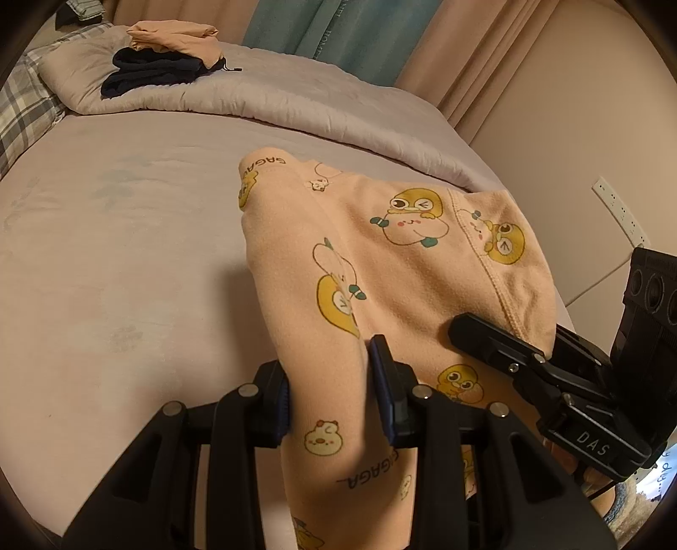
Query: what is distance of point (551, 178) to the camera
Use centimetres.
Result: 102.6 cm
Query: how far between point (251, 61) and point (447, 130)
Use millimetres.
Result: 877 mm
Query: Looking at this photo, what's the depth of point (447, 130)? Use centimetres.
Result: 99.9 cm
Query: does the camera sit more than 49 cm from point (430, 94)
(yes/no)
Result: yes
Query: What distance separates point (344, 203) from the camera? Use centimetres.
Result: 14.5 cm
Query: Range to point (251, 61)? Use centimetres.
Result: 61.3 cm
